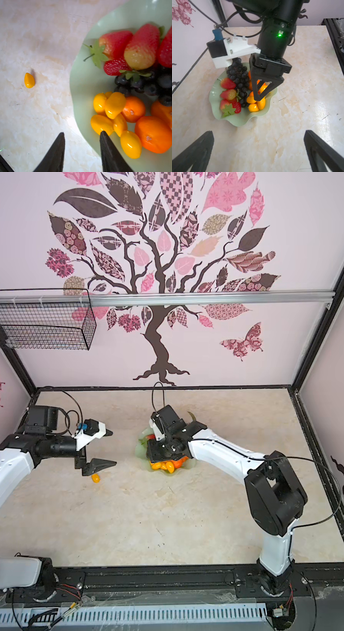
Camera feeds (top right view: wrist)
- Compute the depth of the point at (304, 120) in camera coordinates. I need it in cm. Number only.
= 30.6
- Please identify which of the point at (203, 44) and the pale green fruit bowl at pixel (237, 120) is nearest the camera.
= pale green fruit bowl at pixel (237, 120)
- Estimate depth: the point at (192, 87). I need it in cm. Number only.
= 43.9
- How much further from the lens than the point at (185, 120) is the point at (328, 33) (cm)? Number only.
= 17.3
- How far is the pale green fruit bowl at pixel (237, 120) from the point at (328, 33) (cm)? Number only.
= 63.5
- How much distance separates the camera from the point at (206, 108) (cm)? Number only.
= 37.2
